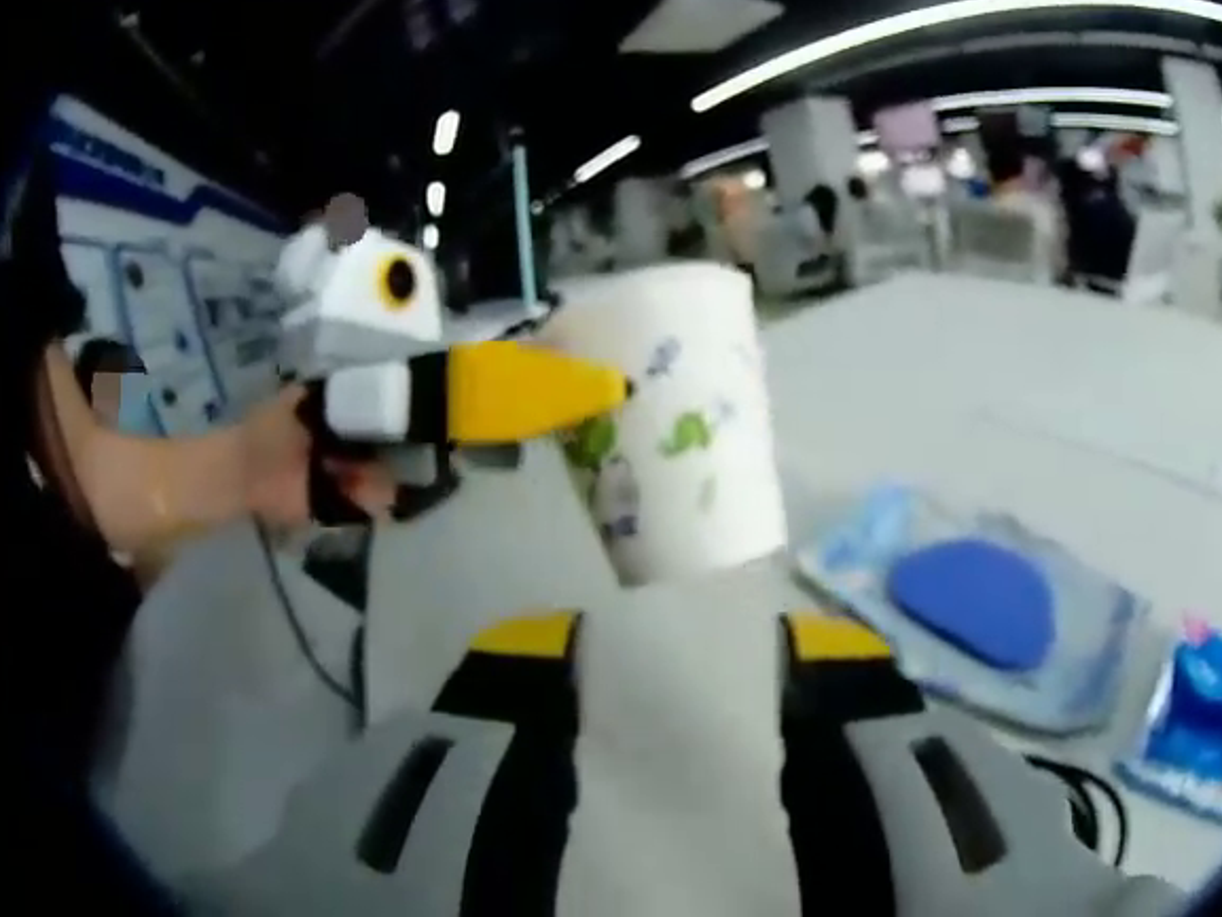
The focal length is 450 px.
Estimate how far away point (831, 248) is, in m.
2.670
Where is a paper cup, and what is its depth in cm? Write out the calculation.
Pixel: (674, 471)
Edges: (639, 271), (688, 575)
Size in pixels = sqrt((688 - 639)^2 + (575 - 271)^2) = 308 px
Real size: about 8.6 cm
Distance from the camera = focal length * real size / size in pixels = 450 * 8.6 / 308 = 12.6 cm
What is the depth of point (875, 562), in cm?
24.4
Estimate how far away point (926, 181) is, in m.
2.568
